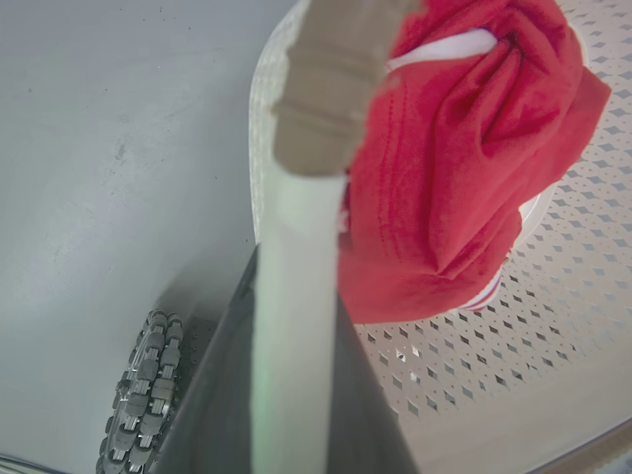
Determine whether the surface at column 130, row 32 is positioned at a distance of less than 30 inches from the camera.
yep
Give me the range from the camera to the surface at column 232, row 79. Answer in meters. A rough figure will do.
The surface at column 232, row 79 sits about 0.37 meters away.
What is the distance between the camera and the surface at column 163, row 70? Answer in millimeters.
I'd say 350 millimeters.
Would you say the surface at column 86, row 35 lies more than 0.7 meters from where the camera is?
nope
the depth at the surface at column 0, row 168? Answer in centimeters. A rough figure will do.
The surface at column 0, row 168 sits about 34 centimeters away.
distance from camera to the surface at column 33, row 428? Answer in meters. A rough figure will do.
Somewhere near 0.47 meters.
